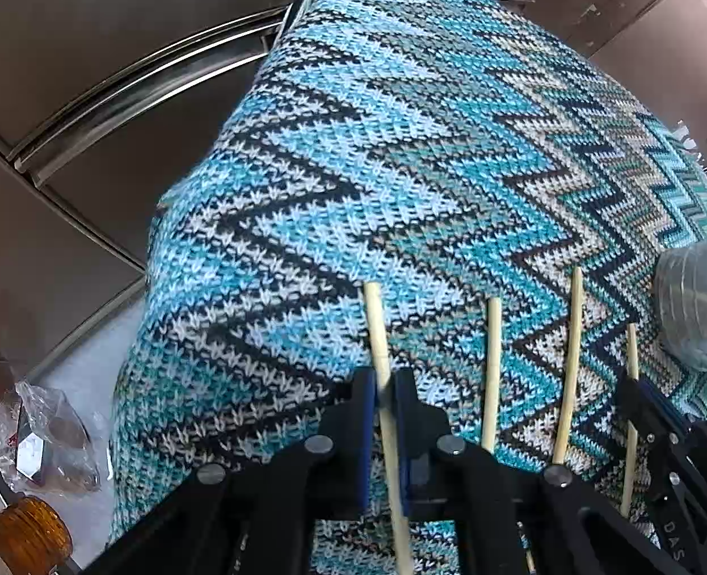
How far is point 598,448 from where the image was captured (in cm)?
13.9

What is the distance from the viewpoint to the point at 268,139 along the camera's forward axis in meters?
0.130

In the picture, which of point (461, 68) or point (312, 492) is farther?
point (461, 68)

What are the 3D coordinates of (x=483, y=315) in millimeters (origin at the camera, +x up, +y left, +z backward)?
(-12, -54, -137)

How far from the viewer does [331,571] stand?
104 millimetres

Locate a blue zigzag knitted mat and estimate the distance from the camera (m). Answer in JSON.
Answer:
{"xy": [391, 159], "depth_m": 0.139}

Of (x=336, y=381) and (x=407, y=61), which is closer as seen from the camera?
(x=336, y=381)

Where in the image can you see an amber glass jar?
(22, 545)

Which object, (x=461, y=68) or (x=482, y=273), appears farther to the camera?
(x=461, y=68)

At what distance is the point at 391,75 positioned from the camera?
0.148 m

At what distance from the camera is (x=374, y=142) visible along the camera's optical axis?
0.140m

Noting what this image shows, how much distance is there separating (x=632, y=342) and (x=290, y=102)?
22.2 cm

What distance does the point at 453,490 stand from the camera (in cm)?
6.7

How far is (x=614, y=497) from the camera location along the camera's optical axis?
0.137 meters

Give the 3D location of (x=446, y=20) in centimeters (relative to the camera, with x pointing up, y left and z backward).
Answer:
(17.0, -5.5, -16.8)

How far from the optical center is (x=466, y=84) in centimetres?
15.9

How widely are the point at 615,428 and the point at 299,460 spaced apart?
180 millimetres

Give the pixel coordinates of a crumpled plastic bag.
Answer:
(45, 437)

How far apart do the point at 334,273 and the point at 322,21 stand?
140 millimetres

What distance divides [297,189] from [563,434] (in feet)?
0.525
